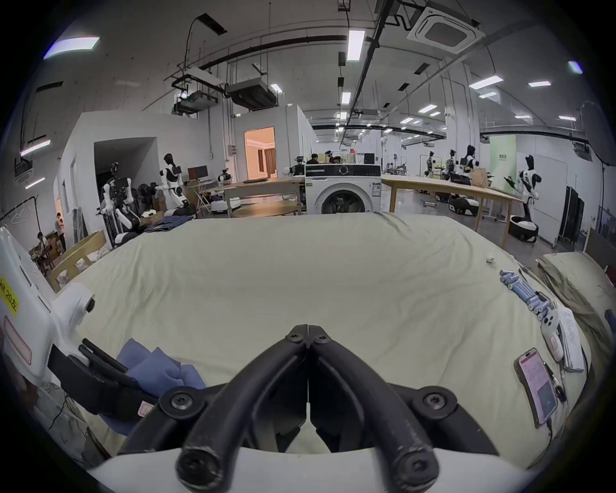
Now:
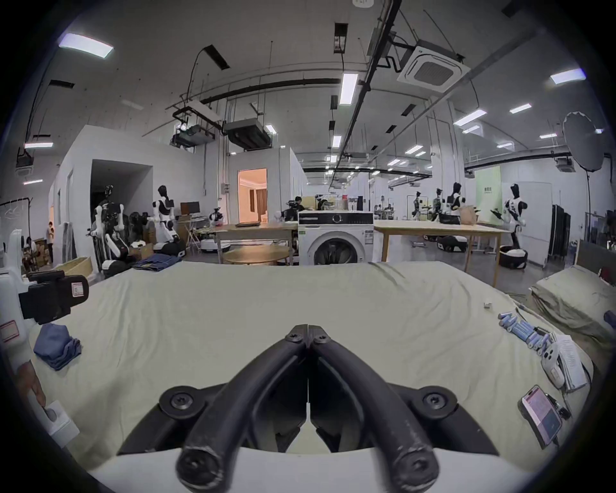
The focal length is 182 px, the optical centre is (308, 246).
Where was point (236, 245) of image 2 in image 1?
[246, 204]
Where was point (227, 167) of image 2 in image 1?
[233, 129]
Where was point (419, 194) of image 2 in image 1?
[432, 153]
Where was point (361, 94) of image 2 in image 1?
[370, 51]
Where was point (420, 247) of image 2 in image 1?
[431, 207]
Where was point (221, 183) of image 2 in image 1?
[228, 145]
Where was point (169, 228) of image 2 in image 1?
[179, 194]
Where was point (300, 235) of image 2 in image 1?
[307, 188]
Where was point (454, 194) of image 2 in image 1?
[468, 156]
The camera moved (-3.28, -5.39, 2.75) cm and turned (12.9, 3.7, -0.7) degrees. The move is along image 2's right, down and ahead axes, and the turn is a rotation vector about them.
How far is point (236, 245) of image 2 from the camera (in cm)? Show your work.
Match in image 1: (246, 204)
Lens distortion: small
Corrected for the turn = (246, 204) rotated by (-12.9, -3.7, 0.7) degrees = (235, 244)
Disparity in x = 235 − 236 = -1 px, too small to triangulate
Depth by eye ≈ 416.5 cm
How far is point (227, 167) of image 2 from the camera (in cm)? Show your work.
Match in image 1: (233, 129)
Lens distortion: too large to triangulate
Depth by eye ≈ 588.0 cm
